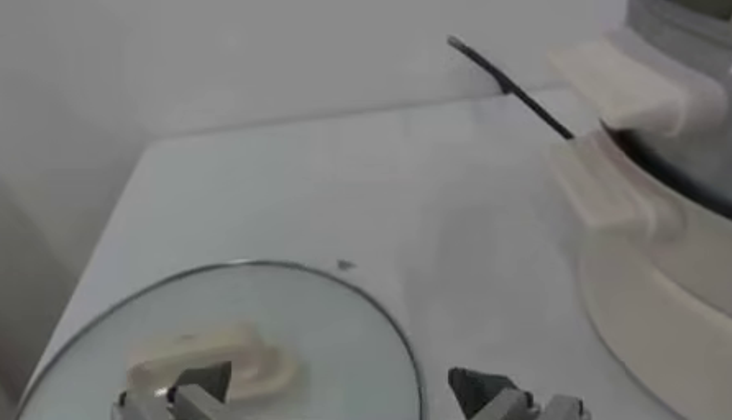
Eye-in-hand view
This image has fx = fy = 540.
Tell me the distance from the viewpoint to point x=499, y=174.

roughly 559 mm

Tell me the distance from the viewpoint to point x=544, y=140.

roughly 604 mm

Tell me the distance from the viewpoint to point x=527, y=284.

roughly 431 mm

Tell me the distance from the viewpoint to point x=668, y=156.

roughly 279 mm

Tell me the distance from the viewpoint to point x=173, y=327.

roughly 407 mm

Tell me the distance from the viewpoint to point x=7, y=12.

roughly 574 mm

